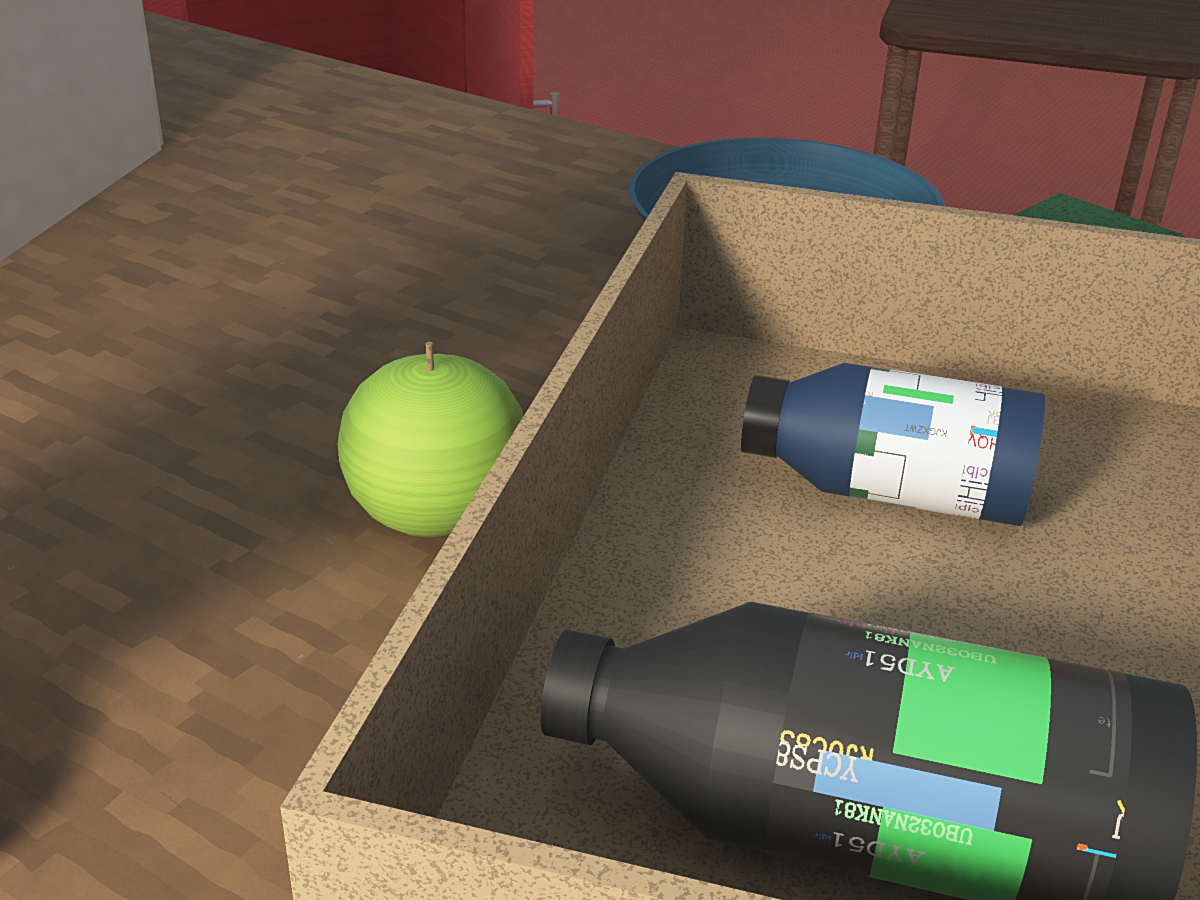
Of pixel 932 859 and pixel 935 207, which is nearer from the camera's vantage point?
pixel 932 859

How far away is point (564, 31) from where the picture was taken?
340.7 centimetres

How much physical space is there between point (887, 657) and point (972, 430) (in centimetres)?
15.9

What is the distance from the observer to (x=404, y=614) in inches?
13.94

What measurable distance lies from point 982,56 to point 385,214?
1371 mm

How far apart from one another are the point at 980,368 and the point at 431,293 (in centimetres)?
25.7

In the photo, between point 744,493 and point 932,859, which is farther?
point 744,493

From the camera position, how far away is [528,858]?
29.0cm

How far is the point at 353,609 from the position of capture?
0.471 m

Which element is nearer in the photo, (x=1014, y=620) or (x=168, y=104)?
(x=1014, y=620)

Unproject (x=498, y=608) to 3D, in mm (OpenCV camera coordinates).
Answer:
(-30, 48, 419)

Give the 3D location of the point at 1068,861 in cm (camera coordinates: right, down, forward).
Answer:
(11.2, 9.8, 33.4)

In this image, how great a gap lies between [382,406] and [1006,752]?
23.6cm

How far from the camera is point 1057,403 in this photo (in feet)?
1.943

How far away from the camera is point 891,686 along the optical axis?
349mm

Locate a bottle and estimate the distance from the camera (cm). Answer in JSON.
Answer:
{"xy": [902, 438], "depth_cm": 49.5}

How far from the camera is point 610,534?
50.6cm

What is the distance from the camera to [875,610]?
1.554ft
